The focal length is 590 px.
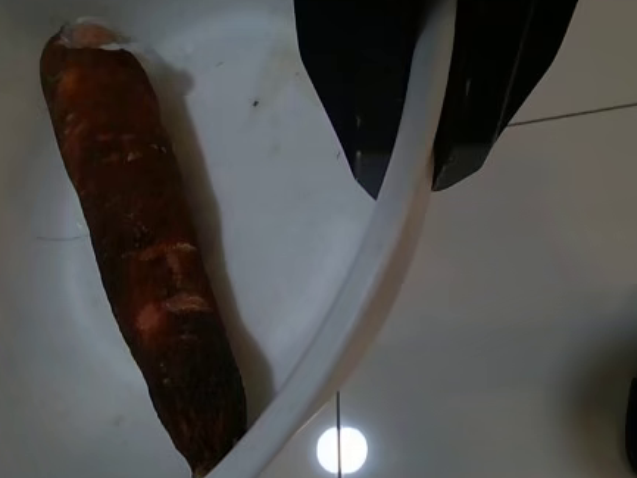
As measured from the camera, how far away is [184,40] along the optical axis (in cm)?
16.0

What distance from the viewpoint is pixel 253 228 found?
0.436 ft

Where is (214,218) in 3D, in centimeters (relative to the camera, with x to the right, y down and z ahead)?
(-2.5, -0.5, 14.2)

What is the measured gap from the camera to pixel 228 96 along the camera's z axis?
0.488ft

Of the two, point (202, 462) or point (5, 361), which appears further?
point (5, 361)

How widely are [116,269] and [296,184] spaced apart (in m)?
0.042

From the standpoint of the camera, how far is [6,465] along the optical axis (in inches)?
5.34

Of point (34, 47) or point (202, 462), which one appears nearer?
point (202, 462)

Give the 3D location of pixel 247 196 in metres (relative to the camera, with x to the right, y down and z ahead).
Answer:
(-0.016, -0.010, 0.137)

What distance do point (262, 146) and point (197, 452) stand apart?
0.228ft

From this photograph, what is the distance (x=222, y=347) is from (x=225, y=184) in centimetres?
4.4

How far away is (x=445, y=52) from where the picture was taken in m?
0.066

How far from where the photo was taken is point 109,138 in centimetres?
13.8

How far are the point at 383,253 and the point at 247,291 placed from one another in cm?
6.5

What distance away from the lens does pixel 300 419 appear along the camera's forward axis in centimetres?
7.4

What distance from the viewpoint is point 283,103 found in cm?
13.7

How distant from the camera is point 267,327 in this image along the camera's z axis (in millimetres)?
122

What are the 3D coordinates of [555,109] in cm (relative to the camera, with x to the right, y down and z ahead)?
(25.3, -13.9, 61.5)

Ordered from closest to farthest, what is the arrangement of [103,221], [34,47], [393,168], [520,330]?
[393,168] < [103,221] < [34,47] < [520,330]

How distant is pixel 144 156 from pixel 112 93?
0.020 m

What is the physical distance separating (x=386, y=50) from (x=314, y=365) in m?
0.039

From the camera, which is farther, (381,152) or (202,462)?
(202,462)

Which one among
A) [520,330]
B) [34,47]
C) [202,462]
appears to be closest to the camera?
[202,462]
